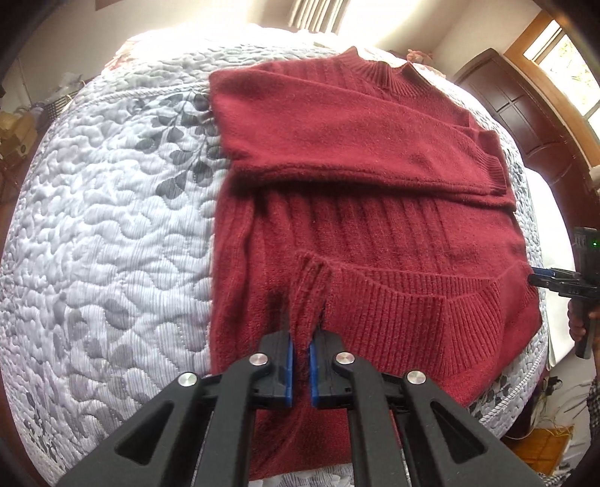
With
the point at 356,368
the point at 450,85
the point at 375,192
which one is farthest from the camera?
the point at 450,85

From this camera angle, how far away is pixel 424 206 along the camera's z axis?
0.211 m

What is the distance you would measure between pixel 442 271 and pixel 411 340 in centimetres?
8.9

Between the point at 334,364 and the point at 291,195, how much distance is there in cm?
13.6

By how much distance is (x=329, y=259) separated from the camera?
165 millimetres

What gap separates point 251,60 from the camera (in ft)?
0.748

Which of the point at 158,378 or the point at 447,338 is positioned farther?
the point at 447,338

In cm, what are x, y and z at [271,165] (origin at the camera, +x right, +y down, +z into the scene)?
(-2.1, -6.5, 15.7)

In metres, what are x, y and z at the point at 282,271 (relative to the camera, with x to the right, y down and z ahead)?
(-0.012, 0.011, 0.146)

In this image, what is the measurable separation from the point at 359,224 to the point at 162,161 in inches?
7.17

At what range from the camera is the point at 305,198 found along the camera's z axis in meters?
0.181

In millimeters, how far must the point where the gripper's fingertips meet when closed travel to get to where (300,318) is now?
25

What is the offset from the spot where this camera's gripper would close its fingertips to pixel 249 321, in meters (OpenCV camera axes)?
(-0.030, 0.005, 0.002)

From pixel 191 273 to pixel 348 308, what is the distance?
0.105 meters

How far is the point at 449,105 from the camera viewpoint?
26.5cm

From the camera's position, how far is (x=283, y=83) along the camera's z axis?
20.4cm

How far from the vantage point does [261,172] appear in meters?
0.156

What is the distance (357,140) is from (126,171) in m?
0.221

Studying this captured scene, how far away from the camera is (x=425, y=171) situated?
210 mm

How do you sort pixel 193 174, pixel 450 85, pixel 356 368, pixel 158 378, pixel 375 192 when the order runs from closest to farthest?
pixel 356 368 → pixel 158 378 → pixel 193 174 → pixel 375 192 → pixel 450 85

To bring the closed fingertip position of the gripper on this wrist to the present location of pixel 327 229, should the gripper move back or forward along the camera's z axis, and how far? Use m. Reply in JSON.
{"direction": "forward", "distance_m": 0.046}

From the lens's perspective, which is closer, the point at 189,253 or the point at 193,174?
the point at 189,253

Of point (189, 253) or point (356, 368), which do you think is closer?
point (356, 368)

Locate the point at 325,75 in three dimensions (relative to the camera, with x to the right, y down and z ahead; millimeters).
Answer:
(33, -233, 229)

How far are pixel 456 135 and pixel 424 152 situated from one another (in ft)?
0.372

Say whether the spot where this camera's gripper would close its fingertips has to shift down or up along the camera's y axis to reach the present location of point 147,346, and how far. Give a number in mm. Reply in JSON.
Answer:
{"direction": "down", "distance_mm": 22}

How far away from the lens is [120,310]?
11.1 centimetres
